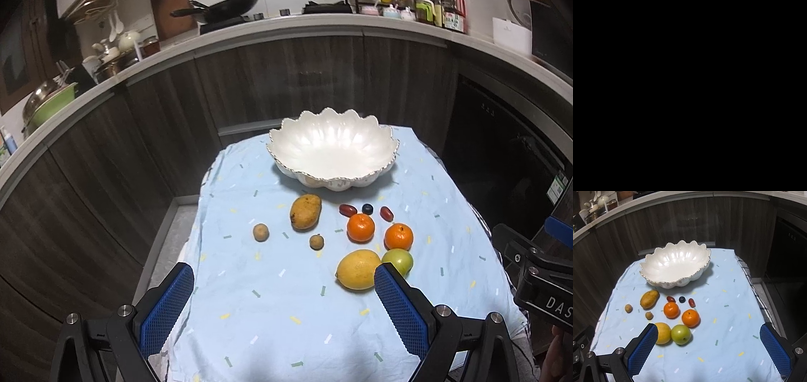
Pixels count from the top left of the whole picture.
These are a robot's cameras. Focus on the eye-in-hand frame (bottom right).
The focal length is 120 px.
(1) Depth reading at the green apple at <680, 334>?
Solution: ~267 mm
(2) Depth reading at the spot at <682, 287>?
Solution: ~439 mm
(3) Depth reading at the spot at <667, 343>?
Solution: ~293 mm
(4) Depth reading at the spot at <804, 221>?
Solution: ~310 mm
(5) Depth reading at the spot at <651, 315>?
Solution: ~357 mm
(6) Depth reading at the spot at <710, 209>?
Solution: ~637 mm
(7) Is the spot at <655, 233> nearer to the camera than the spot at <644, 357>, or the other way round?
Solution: The spot at <644, 357>
